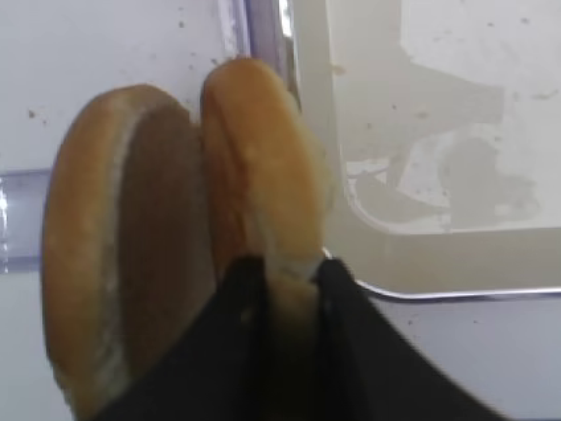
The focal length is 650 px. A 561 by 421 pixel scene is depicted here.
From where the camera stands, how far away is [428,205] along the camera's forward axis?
0.201 metres

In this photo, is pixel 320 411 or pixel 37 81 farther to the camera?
pixel 37 81

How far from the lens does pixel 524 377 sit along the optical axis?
0.220m

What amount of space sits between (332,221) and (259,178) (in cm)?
9.0

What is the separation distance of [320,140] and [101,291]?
95 millimetres

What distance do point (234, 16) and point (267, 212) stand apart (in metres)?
0.096

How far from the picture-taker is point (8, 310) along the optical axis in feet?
0.764

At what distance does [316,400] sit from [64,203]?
0.058m

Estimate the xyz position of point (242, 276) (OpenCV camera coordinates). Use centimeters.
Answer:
(-0.6, 1.1, 11.0)

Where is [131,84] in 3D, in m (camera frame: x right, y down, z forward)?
(-0.046, -0.039, 0.199)

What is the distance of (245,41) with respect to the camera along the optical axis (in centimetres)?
19.1

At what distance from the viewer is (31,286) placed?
0.229 m

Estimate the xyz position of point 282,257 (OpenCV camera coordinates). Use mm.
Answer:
(0, 8, 110)

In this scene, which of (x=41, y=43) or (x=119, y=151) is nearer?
(x=119, y=151)

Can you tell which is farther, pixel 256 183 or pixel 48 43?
pixel 48 43

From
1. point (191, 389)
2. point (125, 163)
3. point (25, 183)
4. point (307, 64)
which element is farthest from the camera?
point (25, 183)

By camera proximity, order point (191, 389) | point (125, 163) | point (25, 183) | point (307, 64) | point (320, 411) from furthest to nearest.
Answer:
point (25, 183)
point (307, 64)
point (125, 163)
point (320, 411)
point (191, 389)

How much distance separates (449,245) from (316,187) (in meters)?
0.097

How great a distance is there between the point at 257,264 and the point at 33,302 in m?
0.144

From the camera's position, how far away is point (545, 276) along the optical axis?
18.6 centimetres

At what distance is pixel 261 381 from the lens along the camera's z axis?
105 mm

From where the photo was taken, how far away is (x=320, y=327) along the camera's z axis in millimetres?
99

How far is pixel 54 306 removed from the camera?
119mm
